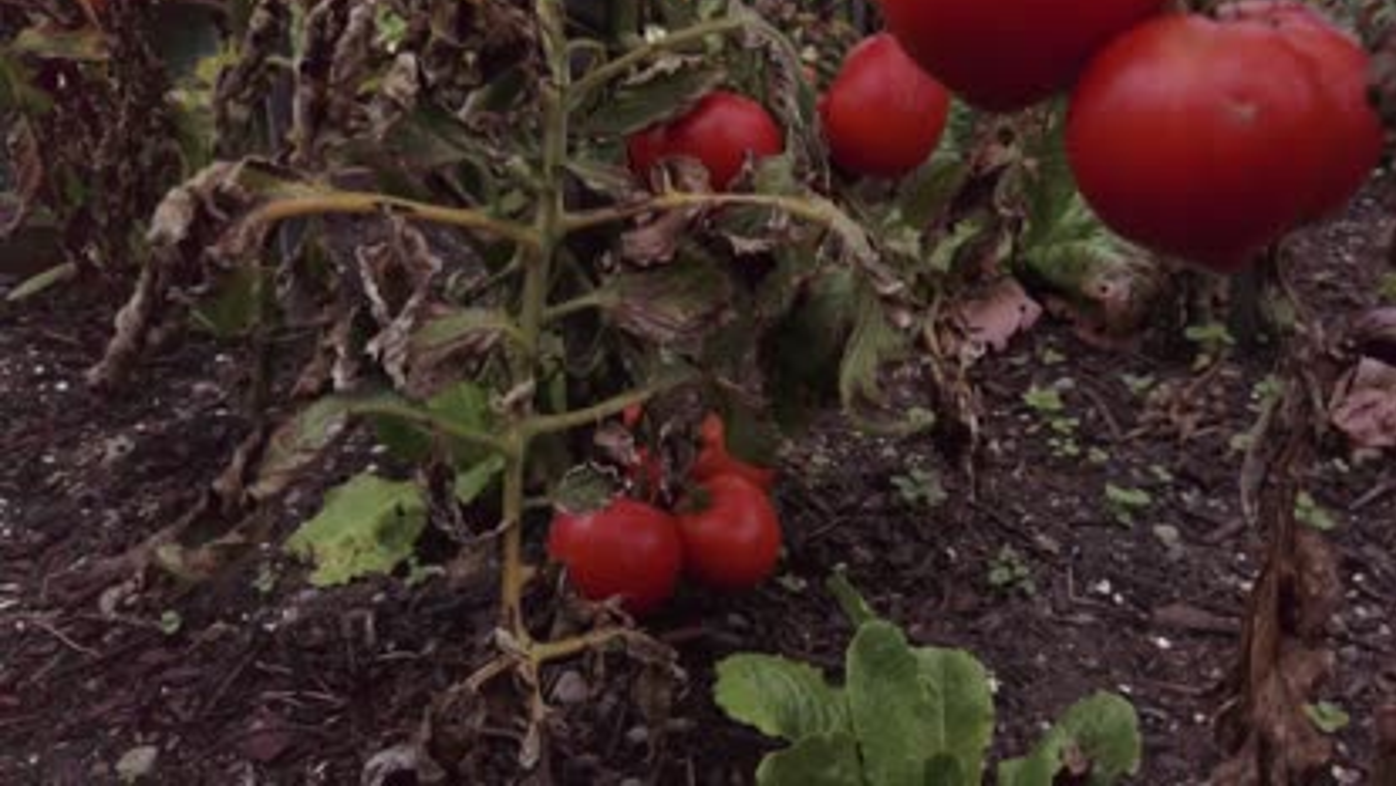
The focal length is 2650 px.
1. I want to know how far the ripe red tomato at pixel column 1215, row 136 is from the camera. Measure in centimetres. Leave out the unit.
68
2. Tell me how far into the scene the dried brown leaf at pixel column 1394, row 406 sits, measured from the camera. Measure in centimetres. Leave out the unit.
158
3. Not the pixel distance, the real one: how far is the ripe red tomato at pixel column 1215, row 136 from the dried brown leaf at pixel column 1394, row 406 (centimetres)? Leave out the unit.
95
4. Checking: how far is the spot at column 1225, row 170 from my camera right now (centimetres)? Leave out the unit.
68
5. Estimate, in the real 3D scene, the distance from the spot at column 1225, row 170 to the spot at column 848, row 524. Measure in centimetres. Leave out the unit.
80
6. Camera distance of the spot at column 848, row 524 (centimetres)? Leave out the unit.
146
